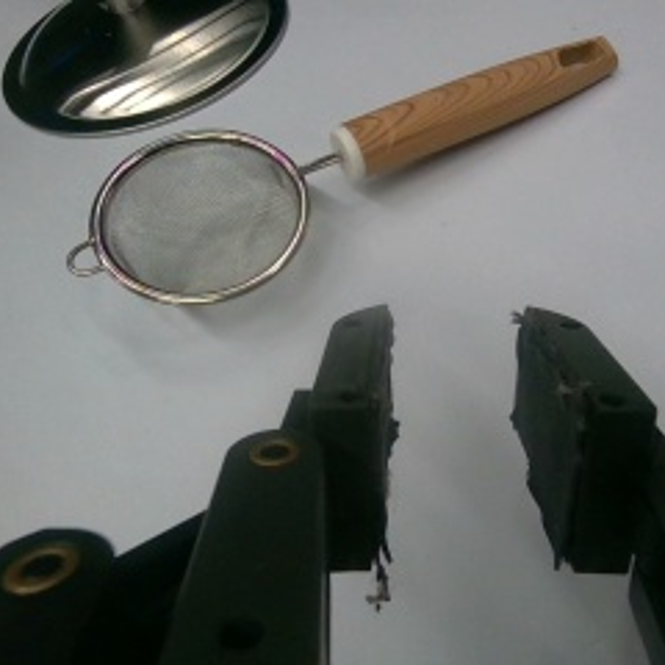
Prompt: How wide is the handle at (x=464, y=109) from the gripper's point of view?
A) 0.020 m B) 0.038 m
Response: A) 0.020 m

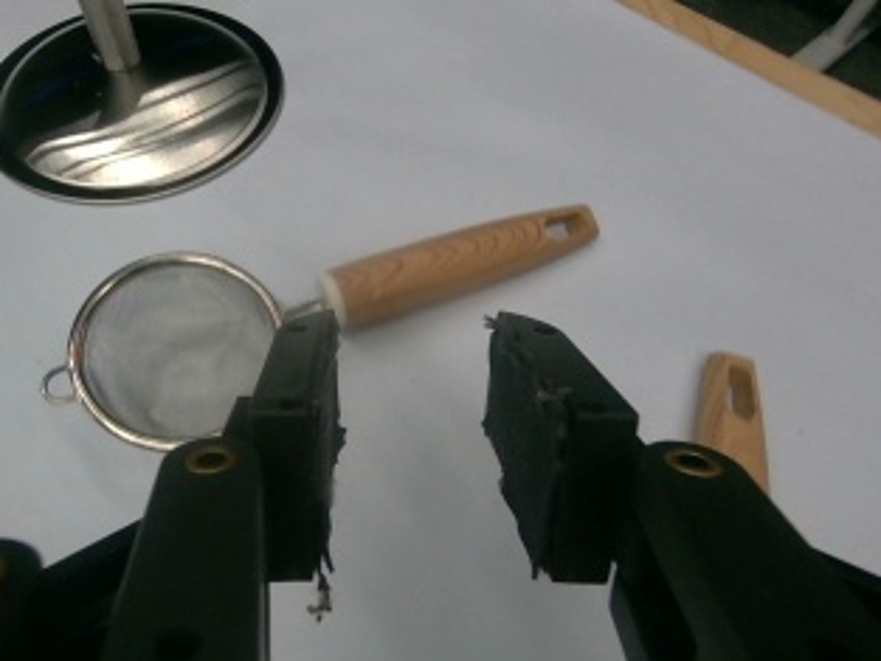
Prompt: How wide is the wooden handle at (x=460, y=260) from the gripper's point of view in m?
Response: 0.021 m

